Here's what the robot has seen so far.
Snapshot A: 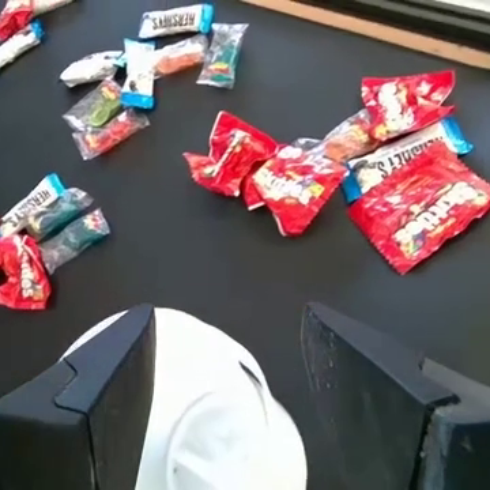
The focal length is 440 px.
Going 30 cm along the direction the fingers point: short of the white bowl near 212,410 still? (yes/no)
no
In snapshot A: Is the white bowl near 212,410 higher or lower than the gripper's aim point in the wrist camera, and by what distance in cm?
17.2 cm down
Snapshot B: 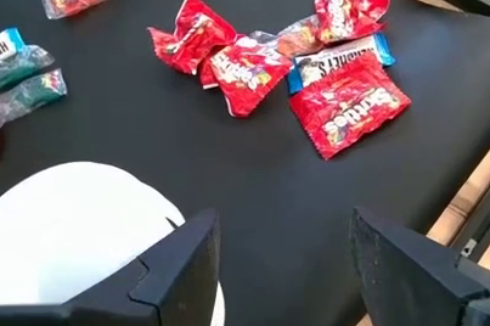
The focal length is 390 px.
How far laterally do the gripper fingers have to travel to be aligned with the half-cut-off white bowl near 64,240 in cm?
13.8 cm left
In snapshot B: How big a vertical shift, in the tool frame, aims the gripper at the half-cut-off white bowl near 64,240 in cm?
9.1 cm down
